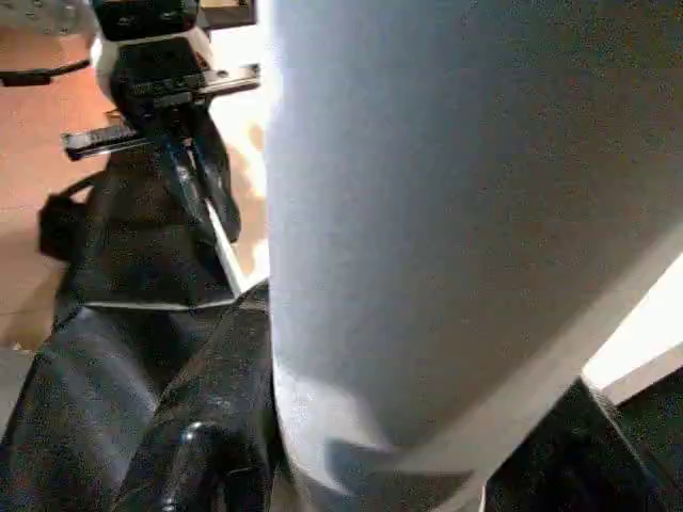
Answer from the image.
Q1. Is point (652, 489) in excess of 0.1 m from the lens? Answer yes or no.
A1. no

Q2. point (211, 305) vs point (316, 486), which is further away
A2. point (211, 305)

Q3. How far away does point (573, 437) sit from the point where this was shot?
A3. 0.066 m

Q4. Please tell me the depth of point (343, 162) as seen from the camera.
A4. 0.043 m

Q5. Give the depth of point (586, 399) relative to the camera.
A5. 0.067 m

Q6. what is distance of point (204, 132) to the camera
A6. 0.237 m

